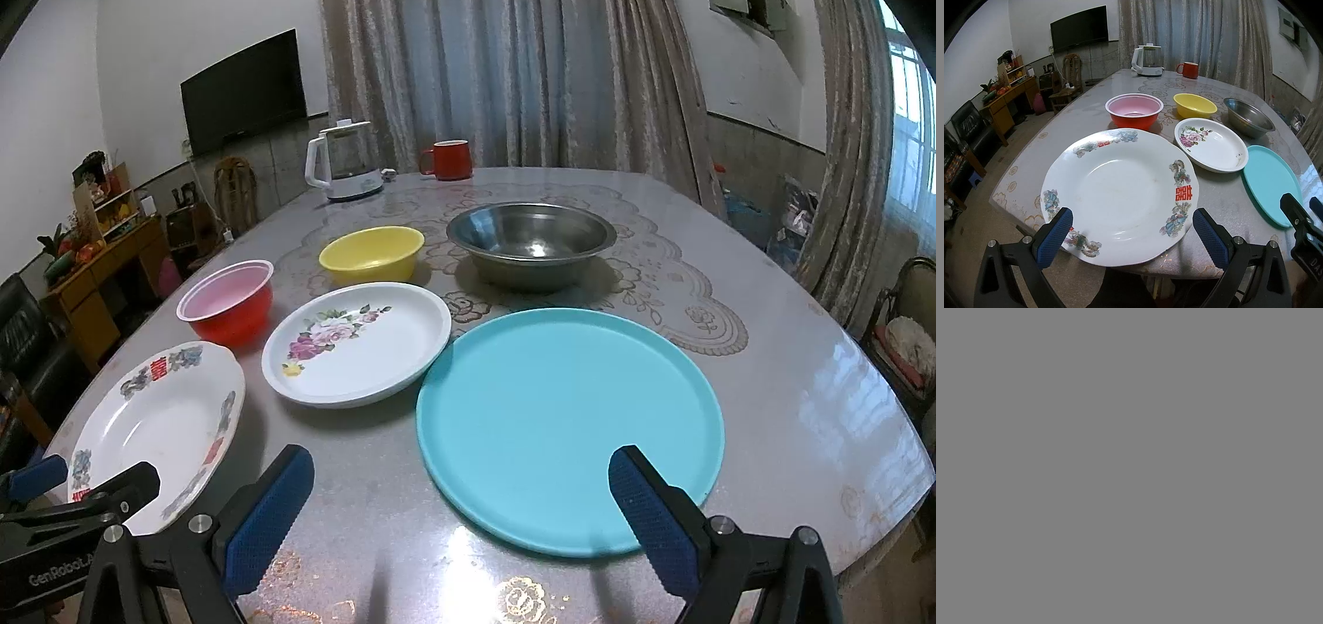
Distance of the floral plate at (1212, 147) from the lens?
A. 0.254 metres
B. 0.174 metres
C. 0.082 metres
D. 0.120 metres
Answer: A
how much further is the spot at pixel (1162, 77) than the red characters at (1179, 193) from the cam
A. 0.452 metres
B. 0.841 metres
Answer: A
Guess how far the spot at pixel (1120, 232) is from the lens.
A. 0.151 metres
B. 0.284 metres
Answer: A
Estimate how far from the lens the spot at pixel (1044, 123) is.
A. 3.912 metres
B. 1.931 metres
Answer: B
